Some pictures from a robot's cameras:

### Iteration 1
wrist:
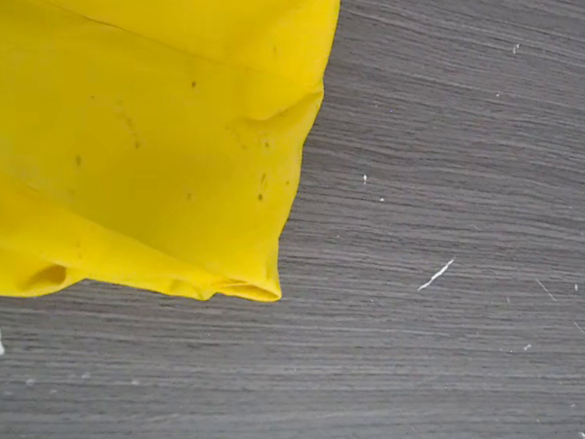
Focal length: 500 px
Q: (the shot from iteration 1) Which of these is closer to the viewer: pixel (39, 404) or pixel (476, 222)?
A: Pixel (39, 404)

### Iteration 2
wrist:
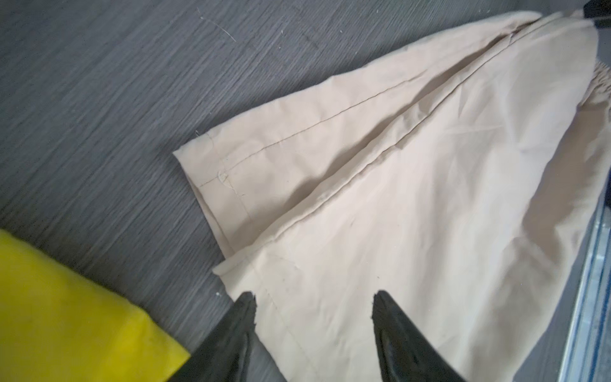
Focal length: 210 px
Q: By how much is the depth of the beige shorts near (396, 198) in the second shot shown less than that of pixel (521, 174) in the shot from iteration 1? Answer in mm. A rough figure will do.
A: 54 mm
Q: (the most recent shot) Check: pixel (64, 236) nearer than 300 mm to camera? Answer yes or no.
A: Yes
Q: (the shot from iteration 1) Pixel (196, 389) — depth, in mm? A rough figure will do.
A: 212 mm
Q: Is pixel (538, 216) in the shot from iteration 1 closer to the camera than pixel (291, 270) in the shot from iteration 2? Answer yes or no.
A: No
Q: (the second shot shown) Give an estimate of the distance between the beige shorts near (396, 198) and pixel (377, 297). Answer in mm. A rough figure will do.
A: 127 mm
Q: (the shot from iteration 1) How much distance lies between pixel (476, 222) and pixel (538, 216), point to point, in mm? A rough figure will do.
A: 38 mm
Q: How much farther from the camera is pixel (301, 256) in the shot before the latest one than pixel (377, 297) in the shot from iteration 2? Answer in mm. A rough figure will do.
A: 132 mm
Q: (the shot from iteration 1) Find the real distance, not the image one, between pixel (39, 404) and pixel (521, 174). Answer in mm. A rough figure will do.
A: 242 mm
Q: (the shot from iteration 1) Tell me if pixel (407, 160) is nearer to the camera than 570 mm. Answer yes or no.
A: Yes
